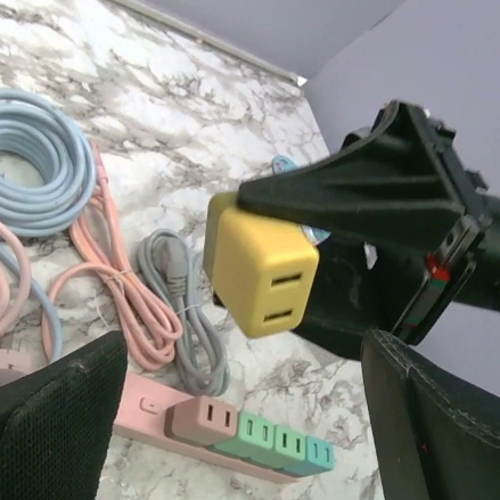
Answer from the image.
Operator: Would the camera flash's light be stronger by the time it reached the yellow adapter than at the teal plug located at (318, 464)?
Robot: yes
Operator: If you scatter-plot the objects' pixel coordinates on matplotlib's default y-up axes without inverting them, which of the yellow adapter or the teal plug is plotted lower?
Robot: the yellow adapter
Operator: If rows were numbered upward starting from the bottom edge, which of the yellow adapter or the teal plug would be in a higher-numbered row?
Robot: the yellow adapter
Operator: If the camera's near clipping plane were pushed steadily outward, which of the yellow adapter or the teal plug would get clipped first?
Robot: the yellow adapter
Operator: With the picture turned half a revolution, where would the gripper lie relative to the teal plug, left or right?
Robot: right
